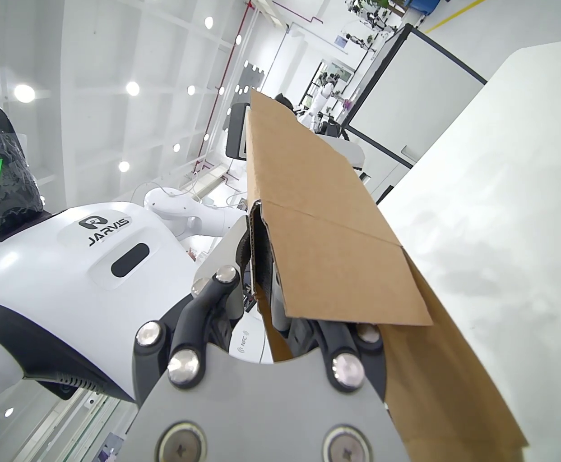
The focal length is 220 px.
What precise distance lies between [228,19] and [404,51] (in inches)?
262.92

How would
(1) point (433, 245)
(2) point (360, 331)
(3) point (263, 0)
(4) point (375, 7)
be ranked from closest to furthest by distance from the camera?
(2) point (360, 331), (1) point (433, 245), (4) point (375, 7), (3) point (263, 0)

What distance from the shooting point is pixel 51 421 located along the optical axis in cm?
346.6

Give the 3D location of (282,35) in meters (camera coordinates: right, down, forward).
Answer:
(0.052, -5.569, 5.767)

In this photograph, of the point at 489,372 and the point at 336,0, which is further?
the point at 336,0

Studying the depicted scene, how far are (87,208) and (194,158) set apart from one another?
679.4cm

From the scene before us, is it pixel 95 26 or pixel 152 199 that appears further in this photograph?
pixel 95 26

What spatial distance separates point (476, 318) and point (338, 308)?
32.2 centimetres

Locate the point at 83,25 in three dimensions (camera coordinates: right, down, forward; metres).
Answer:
(-2.535, -2.648, 2.302)

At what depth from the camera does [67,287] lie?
9.58 inches

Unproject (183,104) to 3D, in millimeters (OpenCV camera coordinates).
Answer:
(-2395, -3048, 4975)

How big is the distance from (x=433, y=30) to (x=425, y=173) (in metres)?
3.55

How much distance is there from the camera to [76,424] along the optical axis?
386.6 cm

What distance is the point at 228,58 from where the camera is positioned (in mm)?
5719

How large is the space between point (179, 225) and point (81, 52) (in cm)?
389.1

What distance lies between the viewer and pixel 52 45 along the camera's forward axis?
204.3 centimetres

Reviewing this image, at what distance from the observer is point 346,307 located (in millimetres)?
81

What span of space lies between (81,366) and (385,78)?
103.9 cm

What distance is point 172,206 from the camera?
503 millimetres

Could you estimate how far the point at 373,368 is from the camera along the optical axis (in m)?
0.07

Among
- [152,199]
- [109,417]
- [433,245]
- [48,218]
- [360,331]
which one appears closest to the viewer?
[360,331]

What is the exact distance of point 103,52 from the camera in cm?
273.9

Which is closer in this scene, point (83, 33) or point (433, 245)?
point (433, 245)
